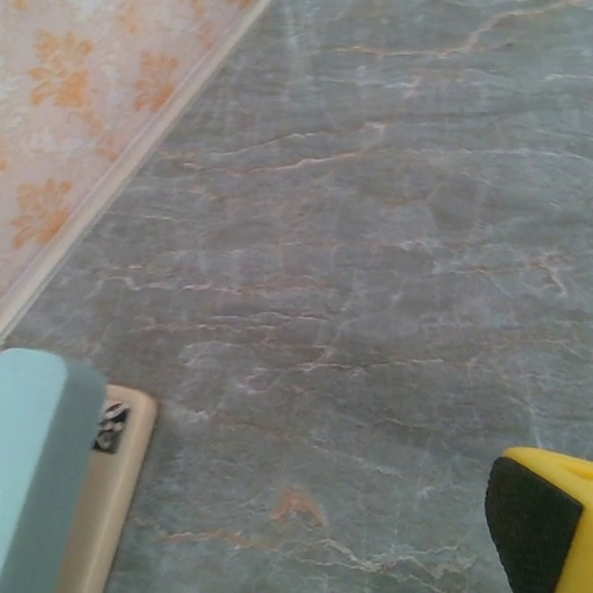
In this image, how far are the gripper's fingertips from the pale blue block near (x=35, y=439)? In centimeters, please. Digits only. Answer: 9.1
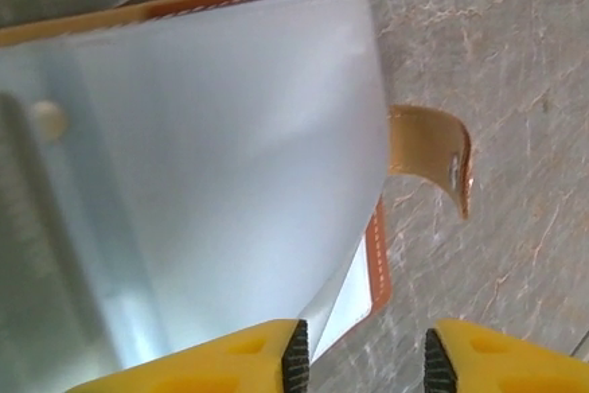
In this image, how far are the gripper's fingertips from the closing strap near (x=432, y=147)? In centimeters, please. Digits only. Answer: 6.7
